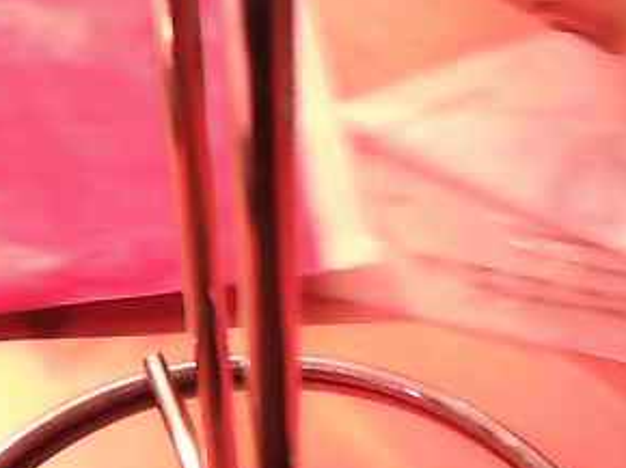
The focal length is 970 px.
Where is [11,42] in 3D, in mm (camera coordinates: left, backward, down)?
(88, -288, -56)

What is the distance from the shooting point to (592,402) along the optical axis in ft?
0.650

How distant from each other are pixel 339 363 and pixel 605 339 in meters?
0.057

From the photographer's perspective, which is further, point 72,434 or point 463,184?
point 463,184

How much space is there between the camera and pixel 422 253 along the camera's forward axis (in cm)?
23.0

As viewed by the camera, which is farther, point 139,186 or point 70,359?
point 139,186

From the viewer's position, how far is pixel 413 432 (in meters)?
0.192

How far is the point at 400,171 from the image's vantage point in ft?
0.825

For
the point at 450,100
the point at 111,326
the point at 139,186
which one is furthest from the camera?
the point at 450,100

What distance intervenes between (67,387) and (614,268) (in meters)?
0.125

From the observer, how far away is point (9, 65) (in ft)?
0.916

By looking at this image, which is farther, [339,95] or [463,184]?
[339,95]

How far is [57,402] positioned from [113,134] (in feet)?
0.277

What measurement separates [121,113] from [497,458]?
0.137m

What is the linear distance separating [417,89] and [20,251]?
0.115 metres

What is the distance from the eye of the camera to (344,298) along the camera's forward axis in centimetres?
21.9

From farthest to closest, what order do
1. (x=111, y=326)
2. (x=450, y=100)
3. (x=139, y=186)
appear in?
(x=450, y=100), (x=139, y=186), (x=111, y=326)

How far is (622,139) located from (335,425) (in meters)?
0.115

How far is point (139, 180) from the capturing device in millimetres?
242

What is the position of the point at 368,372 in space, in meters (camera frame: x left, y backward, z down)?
(-0.012, -0.203, 0.029)

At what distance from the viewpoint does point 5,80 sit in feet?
0.898

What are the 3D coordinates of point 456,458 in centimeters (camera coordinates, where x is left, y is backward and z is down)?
(-2.8, -18.7, 4.3)

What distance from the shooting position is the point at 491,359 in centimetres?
20.6
